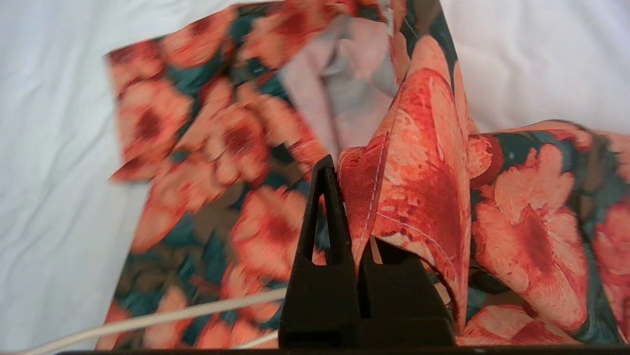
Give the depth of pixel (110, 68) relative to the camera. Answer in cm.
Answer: About 40.6 cm
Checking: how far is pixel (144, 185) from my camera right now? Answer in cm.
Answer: About 37.2 cm
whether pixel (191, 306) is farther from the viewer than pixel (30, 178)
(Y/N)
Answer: N
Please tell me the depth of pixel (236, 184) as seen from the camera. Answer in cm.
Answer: About 34.4 cm
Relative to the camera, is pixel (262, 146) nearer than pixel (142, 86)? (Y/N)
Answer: Y
